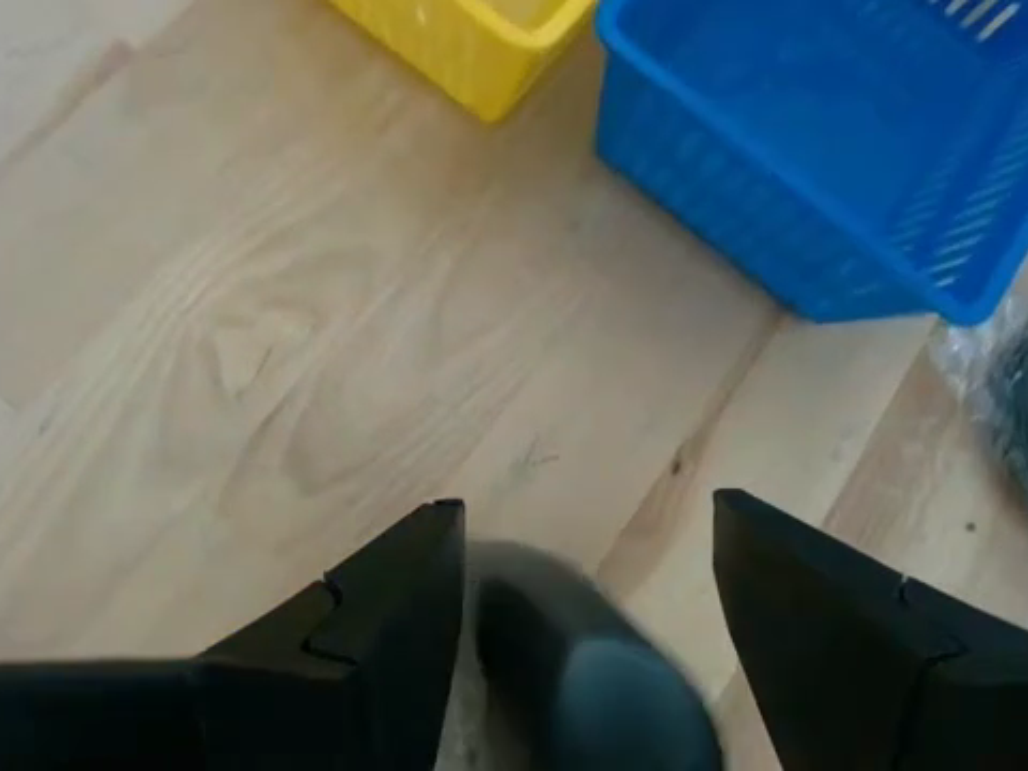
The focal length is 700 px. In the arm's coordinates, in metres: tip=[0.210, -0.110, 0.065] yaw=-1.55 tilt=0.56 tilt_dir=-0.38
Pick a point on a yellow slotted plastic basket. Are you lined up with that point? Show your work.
Yellow slotted plastic basket: pixel (482, 46)
Spot straight below the gripper: (488, 512)
Error right in the image ≈ -0.010 m
Error up in the image ≈ 0.108 m
Image right, in the arm's axes = (cos(yaw), sin(yaw)) = (cos(-1.55), sin(-1.55)) = (0.021, -1.000)
Image up, in the arm's axes = (-sin(yaw), cos(yaw)) = (1.000, 0.021)
Move = error right × image right + error up × image up = -0.010 × (0.021, -1.000) + 0.108 × (1.000, 0.021) = (0.108, 0.012) m
New position = tip + move = (0.210, -0.110) + (0.108, 0.012) = (0.318, -0.098) m
Distance to move = √(0.108² + 0.012²) = 0.109 m
Lined up (within 0.02 m)? 0.109 ≥ 0.02, so no
